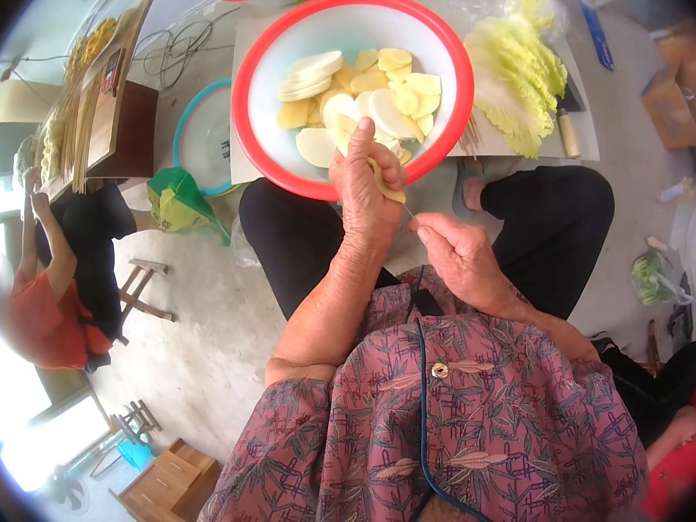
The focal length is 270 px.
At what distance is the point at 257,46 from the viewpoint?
335 millimetres

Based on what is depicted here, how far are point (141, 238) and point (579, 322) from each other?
5.888 ft

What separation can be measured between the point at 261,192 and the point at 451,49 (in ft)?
1.180

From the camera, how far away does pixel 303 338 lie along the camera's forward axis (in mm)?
277

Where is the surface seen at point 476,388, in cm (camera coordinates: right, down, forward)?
(9.6, 9.8, 17.0)

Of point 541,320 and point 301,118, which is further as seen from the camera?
point 301,118

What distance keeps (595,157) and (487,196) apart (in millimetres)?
275

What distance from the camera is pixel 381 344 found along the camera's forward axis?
233mm

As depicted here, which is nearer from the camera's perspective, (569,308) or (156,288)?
(569,308)

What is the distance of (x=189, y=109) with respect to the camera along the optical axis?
0.659 m

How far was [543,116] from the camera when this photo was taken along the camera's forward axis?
1.090 ft

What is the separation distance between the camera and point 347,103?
378 millimetres

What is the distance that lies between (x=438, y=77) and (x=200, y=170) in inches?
29.52

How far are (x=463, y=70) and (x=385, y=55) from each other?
16.8cm

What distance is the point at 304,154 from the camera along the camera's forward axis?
1.454ft

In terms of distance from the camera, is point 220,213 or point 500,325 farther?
point 220,213

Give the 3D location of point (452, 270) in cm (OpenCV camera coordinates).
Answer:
(9.6, 0.9, 23.4)

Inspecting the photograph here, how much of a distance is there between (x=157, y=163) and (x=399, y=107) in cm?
105.3

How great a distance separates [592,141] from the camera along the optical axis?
12.82 inches

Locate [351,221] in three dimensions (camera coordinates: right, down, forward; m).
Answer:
(0.003, -0.038, 0.256)

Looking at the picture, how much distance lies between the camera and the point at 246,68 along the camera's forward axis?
345mm

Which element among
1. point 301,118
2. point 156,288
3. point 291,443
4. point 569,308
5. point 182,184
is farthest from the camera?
point 156,288

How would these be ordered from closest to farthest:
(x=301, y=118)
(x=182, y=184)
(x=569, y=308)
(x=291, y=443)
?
(x=291, y=443), (x=569, y=308), (x=301, y=118), (x=182, y=184)
